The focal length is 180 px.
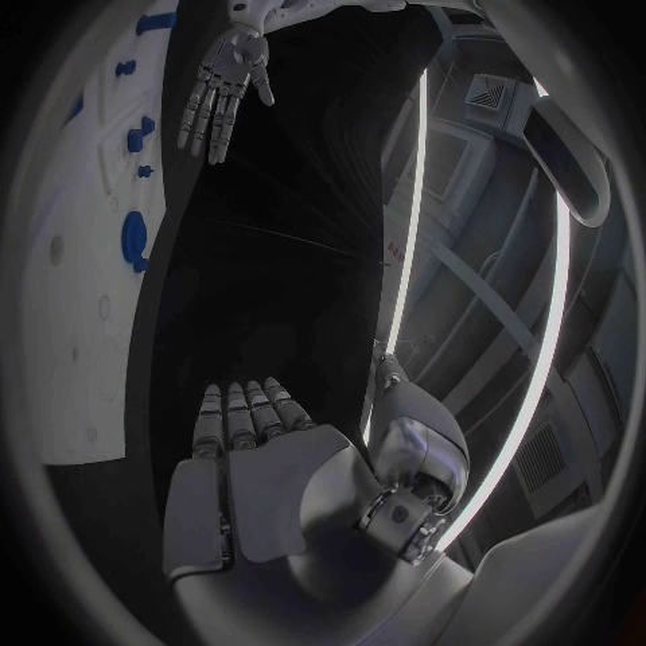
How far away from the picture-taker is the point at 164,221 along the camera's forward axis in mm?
314

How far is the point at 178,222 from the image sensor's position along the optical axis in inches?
16.21

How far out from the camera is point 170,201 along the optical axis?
1.044ft

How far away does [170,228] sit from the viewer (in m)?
0.357
